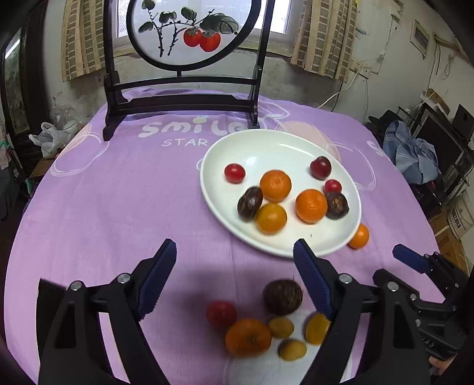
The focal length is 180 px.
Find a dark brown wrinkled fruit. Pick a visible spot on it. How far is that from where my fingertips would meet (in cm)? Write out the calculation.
Where the fingertips would meet: at (233, 242), depth ≈ 13.1 cm
Dark brown wrinkled fruit: at (249, 203), depth ≈ 20.6 cm
Ahead = object depth - fingertip depth = 20.6 - 13.1 = 7.5 cm
Right of the fingertips ≈ 1.7 cm
Down from the fingertips ≈ -2.5 cm
Straight-line distance = sqrt(ahead^2 + right^2 + down^2) = sqrt(7.5^2 + 1.7^2 + (-2.5)^2) = 8.1 cm
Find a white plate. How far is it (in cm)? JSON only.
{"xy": [260, 151], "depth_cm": 32.3}
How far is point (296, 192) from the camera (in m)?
0.276
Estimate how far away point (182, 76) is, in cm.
31.9
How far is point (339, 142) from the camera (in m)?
0.390
